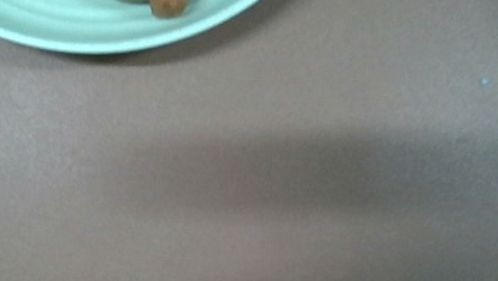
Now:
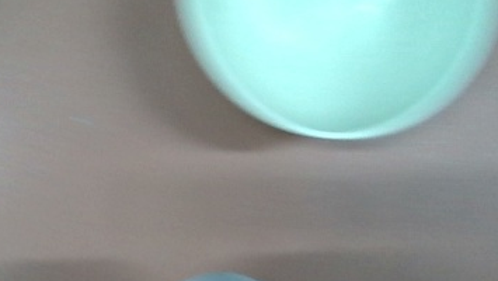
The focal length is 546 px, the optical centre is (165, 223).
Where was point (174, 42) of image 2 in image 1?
out of view
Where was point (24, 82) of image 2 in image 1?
[412, 29]
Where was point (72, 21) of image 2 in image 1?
out of view
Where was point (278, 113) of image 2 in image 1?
out of view
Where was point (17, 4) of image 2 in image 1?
out of view
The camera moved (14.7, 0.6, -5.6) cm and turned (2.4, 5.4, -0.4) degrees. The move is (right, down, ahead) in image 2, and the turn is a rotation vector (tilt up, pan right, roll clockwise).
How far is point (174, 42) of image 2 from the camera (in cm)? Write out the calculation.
In image 1: out of view, so can't triangulate
Estimated depth: about 27.8 cm
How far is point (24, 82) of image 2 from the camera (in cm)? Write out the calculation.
In image 1: (412, 29)
Lens distortion: small
Without the rotation = (412, 29) rotated by (-2.4, -5.4, 0.4) degrees = (351, 62)
Parallax in x = 351 - 24 = 327 px
Pixels from centre = 351 - 165 = 186 px
Depth = (focal length * move right - pixels from centre * move ahead) / parallax = (546 * 14.7 - 186 * (-5.6)) / 327 = (8026.2 - (-1041.6)) / 327 = 9067.8 / 327 = 27.7 cm
